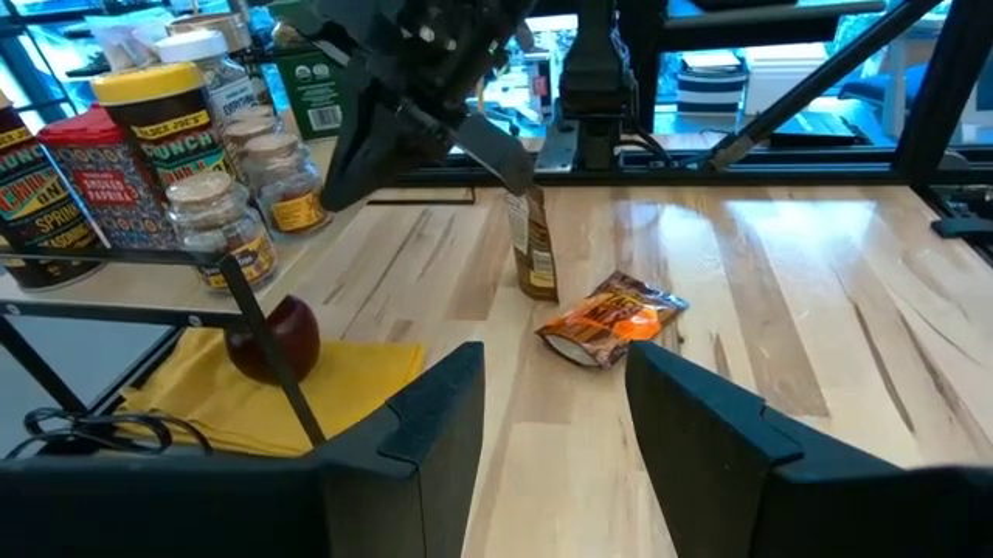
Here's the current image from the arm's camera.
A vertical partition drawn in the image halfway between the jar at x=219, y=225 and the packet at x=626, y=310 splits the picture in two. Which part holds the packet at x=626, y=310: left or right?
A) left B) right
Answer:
B
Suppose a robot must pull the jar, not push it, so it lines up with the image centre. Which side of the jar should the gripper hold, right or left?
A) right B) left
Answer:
A
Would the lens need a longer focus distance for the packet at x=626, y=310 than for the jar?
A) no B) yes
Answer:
B
